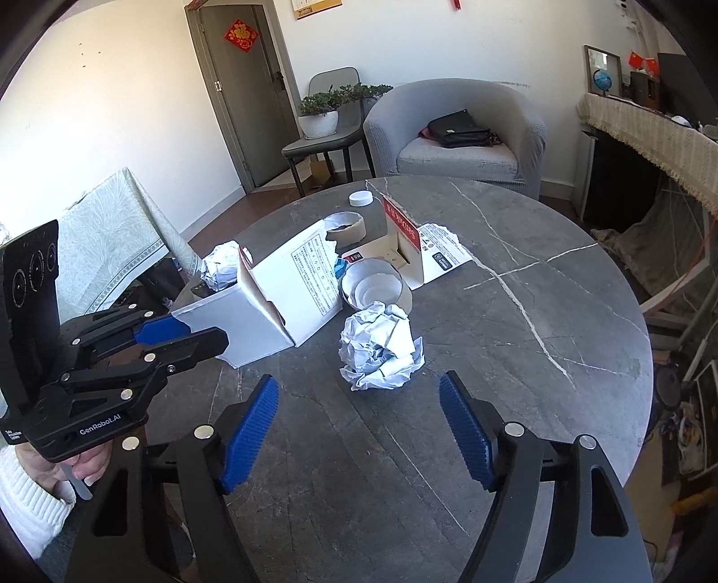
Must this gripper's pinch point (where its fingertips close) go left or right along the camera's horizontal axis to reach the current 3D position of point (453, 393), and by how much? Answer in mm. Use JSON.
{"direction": "right", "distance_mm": 36}

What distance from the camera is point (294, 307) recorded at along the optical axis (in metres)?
0.18

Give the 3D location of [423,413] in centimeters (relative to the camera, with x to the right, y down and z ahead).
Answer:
(3.7, 6.3, 14.4)

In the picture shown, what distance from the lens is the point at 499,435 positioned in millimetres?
69

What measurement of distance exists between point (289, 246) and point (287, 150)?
140.6cm

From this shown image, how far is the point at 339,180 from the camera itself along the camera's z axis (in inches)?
70.71

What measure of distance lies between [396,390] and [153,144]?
2245 mm

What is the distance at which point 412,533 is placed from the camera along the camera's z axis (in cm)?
9.7

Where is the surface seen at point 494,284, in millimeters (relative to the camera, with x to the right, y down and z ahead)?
(109, -15, 202)

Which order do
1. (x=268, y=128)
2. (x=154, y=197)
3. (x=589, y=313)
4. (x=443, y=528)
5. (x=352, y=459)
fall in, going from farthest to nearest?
(x=268, y=128)
(x=154, y=197)
(x=589, y=313)
(x=352, y=459)
(x=443, y=528)

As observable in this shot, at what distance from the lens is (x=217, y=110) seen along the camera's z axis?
1.69 metres

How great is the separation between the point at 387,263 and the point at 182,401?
7.84 inches

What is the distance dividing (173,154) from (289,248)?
7.208ft

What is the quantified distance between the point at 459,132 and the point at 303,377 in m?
1.20

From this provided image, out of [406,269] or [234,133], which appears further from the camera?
[234,133]

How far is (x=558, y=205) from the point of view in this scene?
3.887 ft

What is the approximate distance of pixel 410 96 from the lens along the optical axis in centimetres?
104.8

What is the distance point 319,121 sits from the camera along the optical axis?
3.960 ft

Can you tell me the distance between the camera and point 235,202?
7.131 feet

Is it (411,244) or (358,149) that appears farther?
(358,149)

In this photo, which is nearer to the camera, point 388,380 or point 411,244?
point 388,380

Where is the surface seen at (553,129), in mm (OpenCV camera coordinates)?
(1055, -938, 985)

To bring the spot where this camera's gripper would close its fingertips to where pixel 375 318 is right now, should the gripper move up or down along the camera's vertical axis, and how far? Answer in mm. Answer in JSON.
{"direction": "up", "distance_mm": 27}

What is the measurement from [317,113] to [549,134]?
1252 millimetres

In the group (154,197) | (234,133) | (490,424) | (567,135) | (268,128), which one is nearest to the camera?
(490,424)

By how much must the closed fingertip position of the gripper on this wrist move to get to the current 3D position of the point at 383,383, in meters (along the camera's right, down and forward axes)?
(0.012, 0.005, 0.009)

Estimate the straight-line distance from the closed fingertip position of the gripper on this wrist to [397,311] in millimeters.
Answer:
48
